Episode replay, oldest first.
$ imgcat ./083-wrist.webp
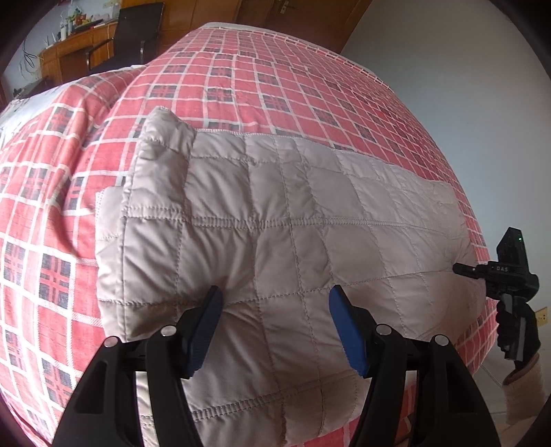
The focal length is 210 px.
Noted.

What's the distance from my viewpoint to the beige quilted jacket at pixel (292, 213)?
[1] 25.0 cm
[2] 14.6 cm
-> [2]
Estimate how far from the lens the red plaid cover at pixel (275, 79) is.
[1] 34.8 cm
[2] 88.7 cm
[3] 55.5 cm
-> [1]
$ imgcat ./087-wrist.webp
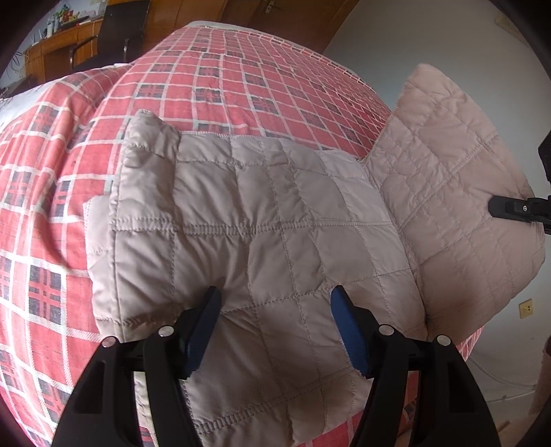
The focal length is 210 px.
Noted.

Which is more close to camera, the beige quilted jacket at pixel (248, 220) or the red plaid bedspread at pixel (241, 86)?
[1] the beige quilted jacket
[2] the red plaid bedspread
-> [1]
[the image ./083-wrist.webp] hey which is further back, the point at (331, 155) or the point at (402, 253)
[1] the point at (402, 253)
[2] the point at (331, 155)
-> [2]
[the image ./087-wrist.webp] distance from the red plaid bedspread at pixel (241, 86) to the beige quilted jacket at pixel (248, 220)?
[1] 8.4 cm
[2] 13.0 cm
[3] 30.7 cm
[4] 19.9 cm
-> [3]
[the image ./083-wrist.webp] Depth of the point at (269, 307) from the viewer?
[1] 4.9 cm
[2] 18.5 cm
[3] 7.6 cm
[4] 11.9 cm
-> [4]
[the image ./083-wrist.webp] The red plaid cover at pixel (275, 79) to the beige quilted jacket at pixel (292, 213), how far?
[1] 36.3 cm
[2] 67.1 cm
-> [1]
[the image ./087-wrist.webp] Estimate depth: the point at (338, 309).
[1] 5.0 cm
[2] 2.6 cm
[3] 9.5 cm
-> [3]
